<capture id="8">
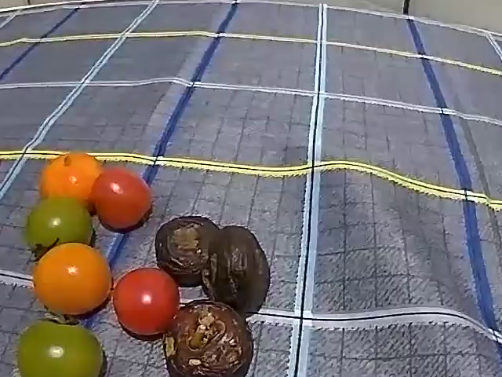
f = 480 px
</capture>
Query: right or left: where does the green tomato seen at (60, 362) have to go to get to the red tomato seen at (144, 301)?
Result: right
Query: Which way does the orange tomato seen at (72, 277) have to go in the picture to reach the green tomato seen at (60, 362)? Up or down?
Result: down
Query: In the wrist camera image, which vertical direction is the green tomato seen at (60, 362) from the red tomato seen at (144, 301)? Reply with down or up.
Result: down
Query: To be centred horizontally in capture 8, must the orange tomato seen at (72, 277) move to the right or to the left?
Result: right
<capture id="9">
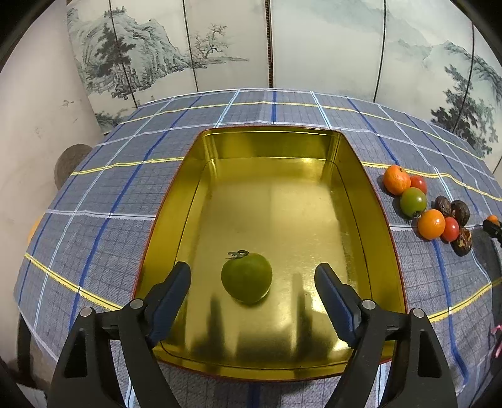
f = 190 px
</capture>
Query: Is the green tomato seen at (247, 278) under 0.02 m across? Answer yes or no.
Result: no
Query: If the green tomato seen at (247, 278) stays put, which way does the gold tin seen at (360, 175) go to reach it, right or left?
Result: left
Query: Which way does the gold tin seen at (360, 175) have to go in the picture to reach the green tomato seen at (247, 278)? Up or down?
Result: down
